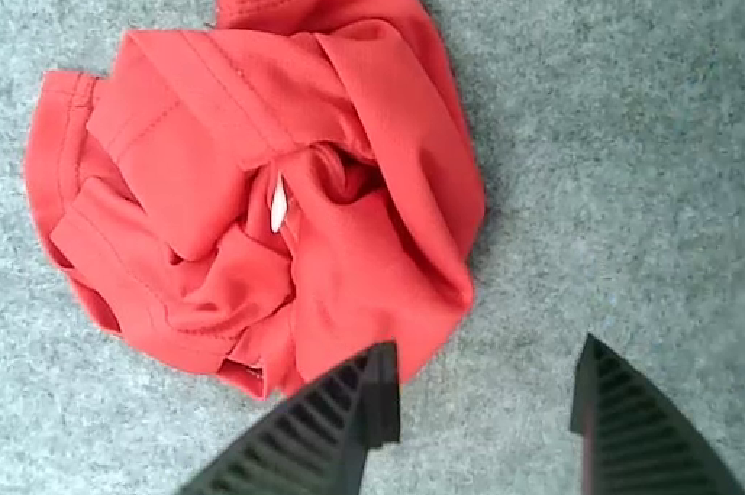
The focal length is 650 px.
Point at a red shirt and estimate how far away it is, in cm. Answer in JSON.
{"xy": [316, 90], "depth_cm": 18.2}
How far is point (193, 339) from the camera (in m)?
0.22
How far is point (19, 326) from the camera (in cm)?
26.3
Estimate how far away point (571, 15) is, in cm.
23.5
